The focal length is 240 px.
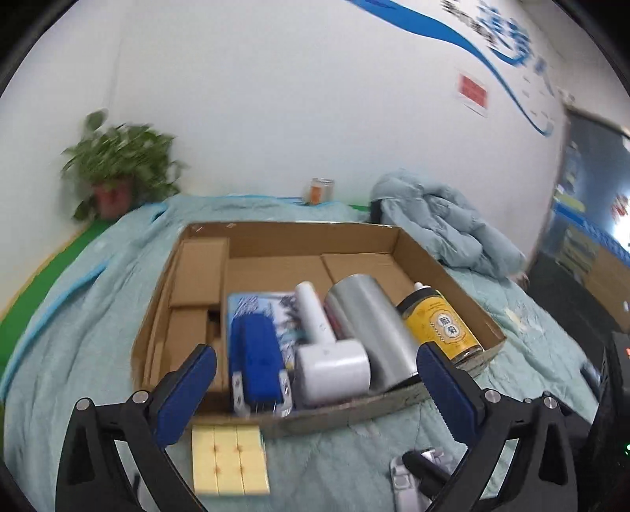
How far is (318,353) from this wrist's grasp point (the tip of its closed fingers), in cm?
7.4

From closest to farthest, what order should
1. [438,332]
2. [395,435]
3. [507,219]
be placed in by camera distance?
[395,435] < [438,332] < [507,219]

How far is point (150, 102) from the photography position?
1.854 feet

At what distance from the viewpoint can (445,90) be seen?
2.608 ft

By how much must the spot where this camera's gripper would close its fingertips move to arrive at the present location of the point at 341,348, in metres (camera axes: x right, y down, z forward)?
(0.022, 0.031, 0.073)

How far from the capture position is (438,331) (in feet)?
0.810

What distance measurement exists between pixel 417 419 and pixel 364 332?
0.426ft

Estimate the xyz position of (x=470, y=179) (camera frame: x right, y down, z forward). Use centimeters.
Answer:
(87.3, -53.0, 109.1)

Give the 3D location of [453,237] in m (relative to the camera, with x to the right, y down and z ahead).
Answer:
(0.354, -0.091, 0.546)

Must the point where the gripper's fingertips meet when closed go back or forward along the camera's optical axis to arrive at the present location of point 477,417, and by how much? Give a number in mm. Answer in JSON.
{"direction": "back", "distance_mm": 76}

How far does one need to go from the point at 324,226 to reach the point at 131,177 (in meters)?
0.666

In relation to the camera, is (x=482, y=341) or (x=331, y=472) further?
(x=482, y=341)

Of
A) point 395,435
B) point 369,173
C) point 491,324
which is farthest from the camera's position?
point 369,173

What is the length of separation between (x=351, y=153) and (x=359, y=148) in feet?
0.137

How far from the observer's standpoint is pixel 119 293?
1.059 feet

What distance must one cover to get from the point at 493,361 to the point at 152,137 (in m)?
1.048

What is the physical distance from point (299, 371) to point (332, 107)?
92.7cm

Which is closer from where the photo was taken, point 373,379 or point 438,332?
point 373,379

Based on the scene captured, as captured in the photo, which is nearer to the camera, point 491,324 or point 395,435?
point 395,435

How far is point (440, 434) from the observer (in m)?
0.209

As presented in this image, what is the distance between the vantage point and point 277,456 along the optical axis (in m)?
0.182

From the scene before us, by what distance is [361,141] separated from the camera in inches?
34.32

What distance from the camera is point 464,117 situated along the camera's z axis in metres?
0.888

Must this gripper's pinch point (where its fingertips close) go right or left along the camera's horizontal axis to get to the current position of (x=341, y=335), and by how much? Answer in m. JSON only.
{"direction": "right", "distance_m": 0.030}

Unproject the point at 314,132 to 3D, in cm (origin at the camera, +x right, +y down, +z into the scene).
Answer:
(-0.4, -53.3, 81.5)

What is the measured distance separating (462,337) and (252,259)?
15.34 inches

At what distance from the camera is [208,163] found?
77.1 centimetres
